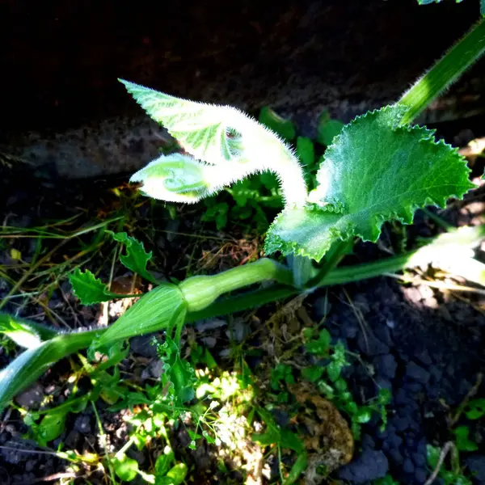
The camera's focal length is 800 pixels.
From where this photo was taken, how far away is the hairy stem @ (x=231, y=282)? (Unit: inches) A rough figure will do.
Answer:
Close to 16 inches.
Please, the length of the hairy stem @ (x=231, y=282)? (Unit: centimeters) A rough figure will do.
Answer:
Approximately 5 centimeters.
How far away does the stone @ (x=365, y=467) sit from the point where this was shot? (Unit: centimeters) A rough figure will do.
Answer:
Depth: 44 centimeters.
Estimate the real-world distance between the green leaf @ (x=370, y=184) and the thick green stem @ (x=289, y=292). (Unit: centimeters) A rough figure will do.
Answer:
Best guess: 13 centimeters.
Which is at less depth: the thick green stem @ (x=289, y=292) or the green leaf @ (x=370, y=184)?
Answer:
The green leaf.
